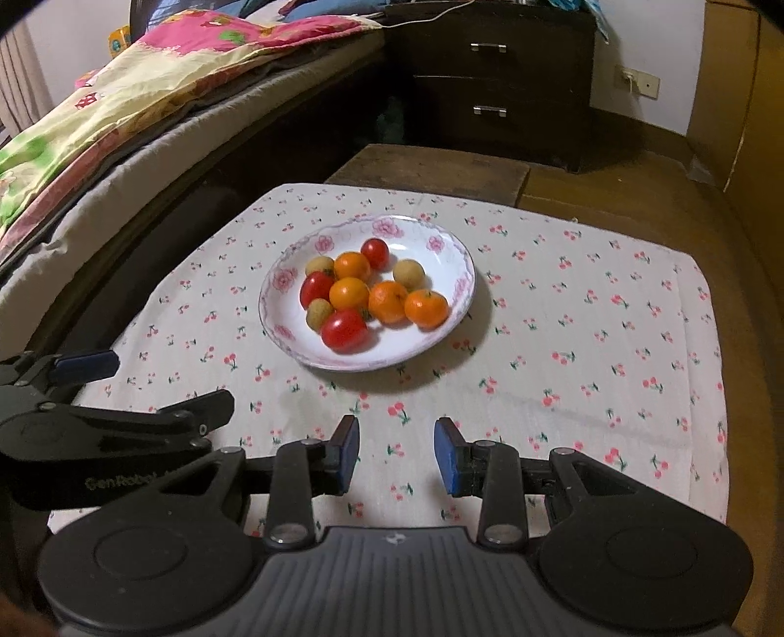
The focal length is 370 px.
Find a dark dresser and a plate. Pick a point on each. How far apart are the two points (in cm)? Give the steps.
Dark dresser: at (494, 78), depth ≈ 77.0 cm
Plate: at (445, 259), depth ≈ 32.4 cm
Offset in the image plane ≈ 66.8 cm
Depth offset = 77.0 - 32.4 = 44.6 cm
Total distance = √(offset in the image plane² + depth offset²) = √(66.8² + 44.6²) = 80.3 cm
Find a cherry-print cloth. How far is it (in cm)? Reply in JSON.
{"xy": [586, 343], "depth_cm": 27.0}
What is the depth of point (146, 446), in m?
0.10
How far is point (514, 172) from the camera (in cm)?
46.2
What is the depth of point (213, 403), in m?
0.16
